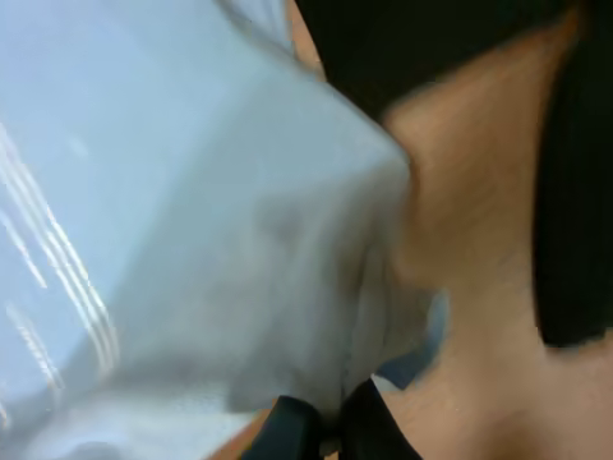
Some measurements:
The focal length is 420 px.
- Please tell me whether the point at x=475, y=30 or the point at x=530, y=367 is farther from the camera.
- the point at x=530, y=367
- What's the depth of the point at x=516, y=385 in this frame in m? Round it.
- around 0.23 m
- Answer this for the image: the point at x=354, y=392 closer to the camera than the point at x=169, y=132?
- yes
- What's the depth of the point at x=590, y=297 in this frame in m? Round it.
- around 0.20 m
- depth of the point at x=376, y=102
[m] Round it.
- around 0.20 m
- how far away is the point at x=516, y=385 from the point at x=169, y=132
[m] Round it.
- around 0.23 m
